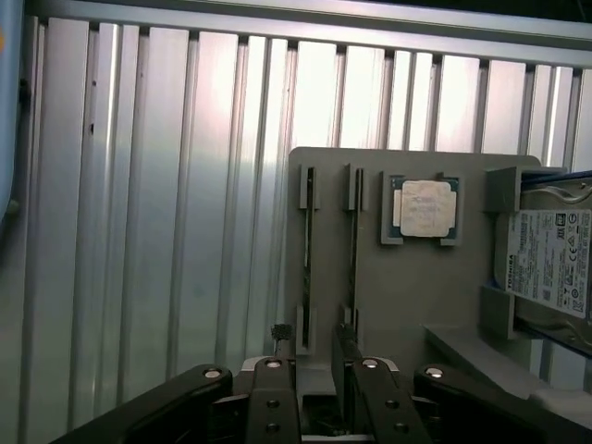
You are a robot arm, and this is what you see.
Input: Which is the more distant of the labelled rectangular hard drive seen at column 551, row 249 and the ribbed aluminium worktop seen at column 140, row 232? Answer in JSON.
Output: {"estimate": "ribbed aluminium worktop"}
Input: From the viewpoint of this shot, is the flat matte grey tray seen at column 406, row 296 under 0.15 m away? Answer in JSON.
Output: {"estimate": false}
Input: What's the depth of the spot at column 426, row 269 in this frame? Give it in m. Answer in JSON.
Output: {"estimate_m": 0.296}
Input: Give the depth of the square silvery processor seen at column 425, row 207 relative to the camera. Give it in m. Answer in JSON.
Output: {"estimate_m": 0.282}
Input: How far back from the lens is the spot at column 152, row 149? Give it in m. Answer in JSON.
Output: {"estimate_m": 0.294}
Input: Please tell me the depth of the spot at column 105, row 376 as seen from the camera. Give it in m. Answer in JSON.
Output: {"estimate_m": 0.297}
